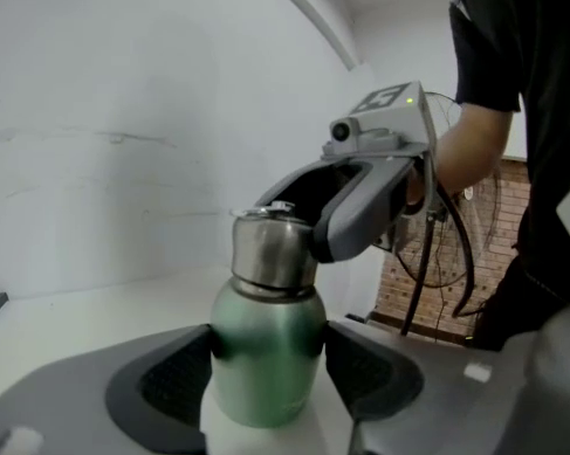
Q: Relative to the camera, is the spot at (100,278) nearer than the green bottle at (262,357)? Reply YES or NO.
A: NO
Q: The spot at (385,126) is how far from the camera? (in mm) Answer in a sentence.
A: The z-distance from the camera to the spot at (385,126) is 132 mm.
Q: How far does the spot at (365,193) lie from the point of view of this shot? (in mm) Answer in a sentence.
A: The depth of the spot at (365,193) is 89 mm.
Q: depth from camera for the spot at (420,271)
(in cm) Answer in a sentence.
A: The estimated depth of the spot at (420,271) from the camera is 69.5 cm.
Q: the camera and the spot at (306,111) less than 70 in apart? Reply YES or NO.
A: YES
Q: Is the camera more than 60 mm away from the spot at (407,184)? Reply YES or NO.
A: YES
